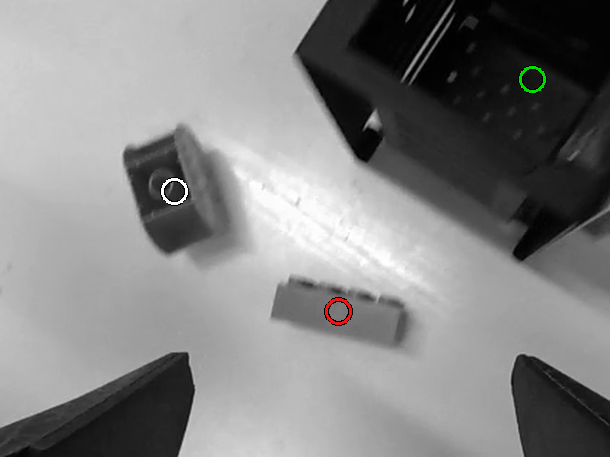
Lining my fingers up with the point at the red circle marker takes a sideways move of 11 mm left.
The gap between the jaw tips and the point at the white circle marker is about 180 mm.
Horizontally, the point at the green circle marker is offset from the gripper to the right.
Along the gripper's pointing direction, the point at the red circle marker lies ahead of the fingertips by 94 mm.
